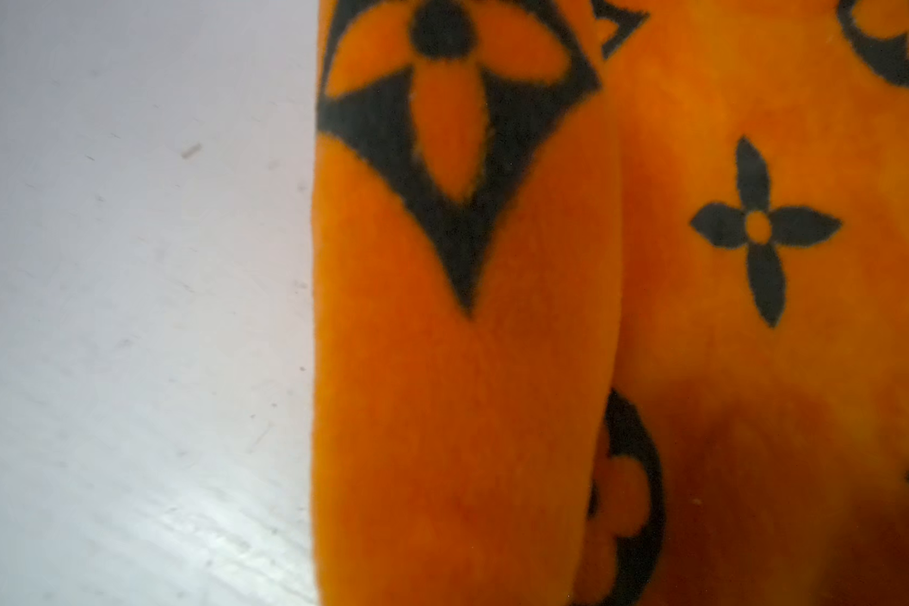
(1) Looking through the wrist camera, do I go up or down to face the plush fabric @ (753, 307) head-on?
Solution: up
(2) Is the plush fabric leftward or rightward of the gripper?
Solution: right
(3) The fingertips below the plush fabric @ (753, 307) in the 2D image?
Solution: yes
